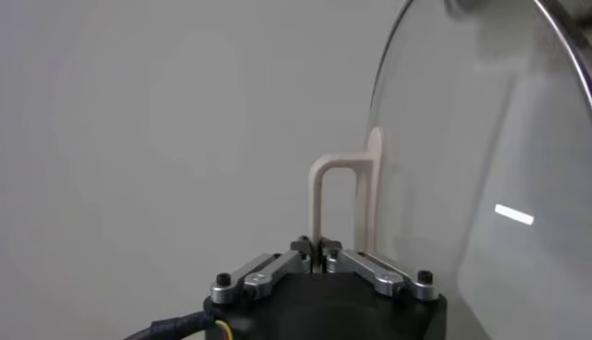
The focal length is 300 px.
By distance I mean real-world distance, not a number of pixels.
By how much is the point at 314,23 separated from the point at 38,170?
654 millimetres

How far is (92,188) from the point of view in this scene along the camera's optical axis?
25.28 inches

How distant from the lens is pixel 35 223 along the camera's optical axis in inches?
26.82

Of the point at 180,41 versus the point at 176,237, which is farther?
the point at 176,237

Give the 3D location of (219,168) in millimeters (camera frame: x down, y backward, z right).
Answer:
(-8, -597, -156)

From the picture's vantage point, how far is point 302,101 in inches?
21.70

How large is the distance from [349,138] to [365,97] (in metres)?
0.08

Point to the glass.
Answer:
(462,186)

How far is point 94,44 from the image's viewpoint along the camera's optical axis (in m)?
0.57

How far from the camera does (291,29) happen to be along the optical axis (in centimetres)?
52.3

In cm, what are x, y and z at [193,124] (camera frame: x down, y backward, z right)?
(-9.3, -58.2, -20.2)

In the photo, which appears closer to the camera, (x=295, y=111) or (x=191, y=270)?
(x=295, y=111)

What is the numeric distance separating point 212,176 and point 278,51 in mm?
270

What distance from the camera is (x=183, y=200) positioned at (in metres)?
0.62

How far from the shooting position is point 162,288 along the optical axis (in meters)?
0.68

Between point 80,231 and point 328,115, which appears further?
point 80,231

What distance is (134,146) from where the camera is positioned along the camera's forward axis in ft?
1.99

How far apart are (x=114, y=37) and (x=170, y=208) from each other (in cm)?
34.2
